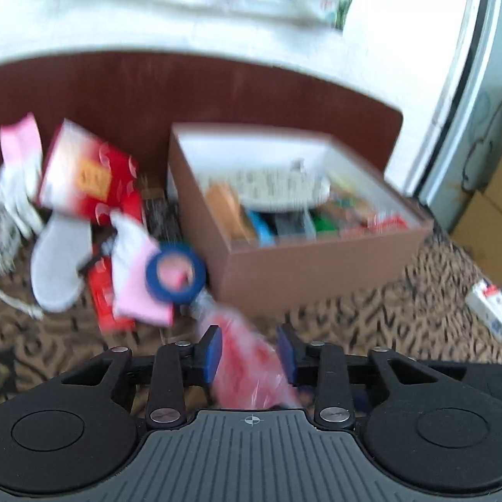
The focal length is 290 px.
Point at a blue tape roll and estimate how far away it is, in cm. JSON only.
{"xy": [179, 297], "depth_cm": 25.1}
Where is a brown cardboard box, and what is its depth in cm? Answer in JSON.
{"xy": [290, 274], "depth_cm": 27.3}
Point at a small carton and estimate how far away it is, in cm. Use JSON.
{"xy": [485, 300], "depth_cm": 39.9}
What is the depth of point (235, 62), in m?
0.353
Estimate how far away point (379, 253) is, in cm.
32.0
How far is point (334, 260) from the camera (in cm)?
28.7
